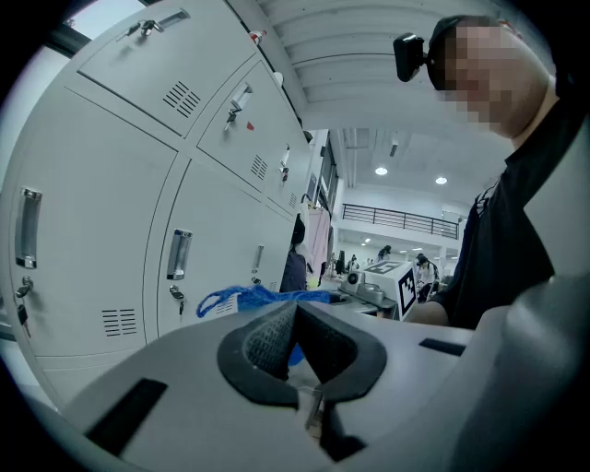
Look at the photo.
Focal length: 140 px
Out of pixel (198, 167) and pixel (359, 165), closest to the camera is pixel (198, 167).
The depth of pixel (354, 146) is 4.04 metres.
Measured from the camera, pixel (399, 215) is 4.78 metres away.
In this image, the depth of pixel (326, 243) is roughly 1.45 metres.
From where the picture was taken, pixel (385, 141) is about 3.46 metres away.
From where the picture was taken, pixel (374, 134) is about 3.39 metres away.
The direct distance between pixel (198, 167) and pixel (359, 165) works out to 5.87 metres.
